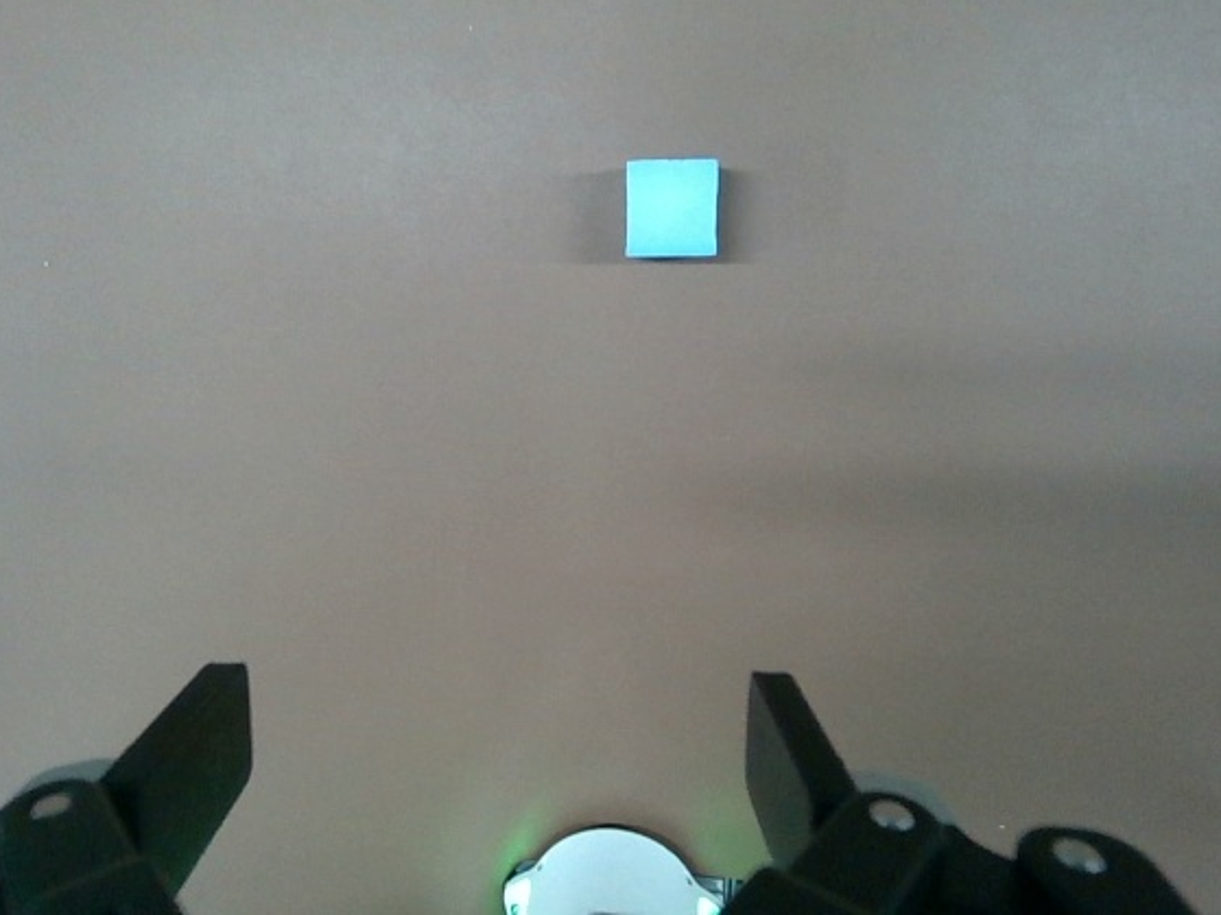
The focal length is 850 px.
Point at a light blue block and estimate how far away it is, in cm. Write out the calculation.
Pixel: (669, 193)
Endpoints: (672, 160), (672, 256)
Span in the image = 256 - 160 = 96 px
Physical span ≈ 6.1 cm
Distance from the camera = focal length * physical span / span in the image = 850 * 6.1 / 96 = 54.0 cm
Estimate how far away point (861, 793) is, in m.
0.113
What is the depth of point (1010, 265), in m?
0.581
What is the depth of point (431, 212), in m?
0.624
